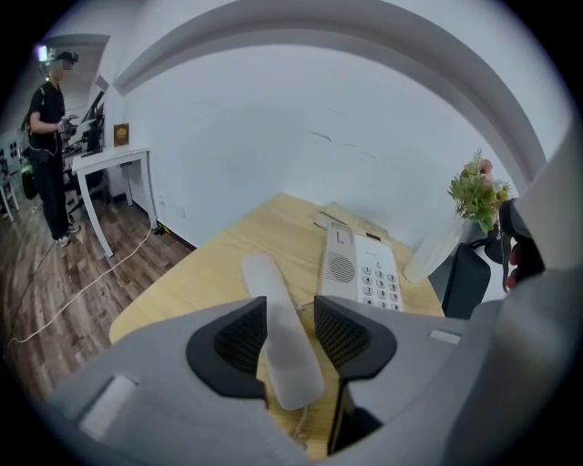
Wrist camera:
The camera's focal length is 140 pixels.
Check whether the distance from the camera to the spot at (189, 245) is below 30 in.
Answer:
No
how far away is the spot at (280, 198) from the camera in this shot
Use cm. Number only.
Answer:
51.2
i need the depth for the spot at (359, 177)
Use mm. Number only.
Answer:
459
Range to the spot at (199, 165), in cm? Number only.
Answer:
63.5
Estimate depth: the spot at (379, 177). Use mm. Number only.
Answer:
435
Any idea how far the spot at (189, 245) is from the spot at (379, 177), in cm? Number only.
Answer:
137.2
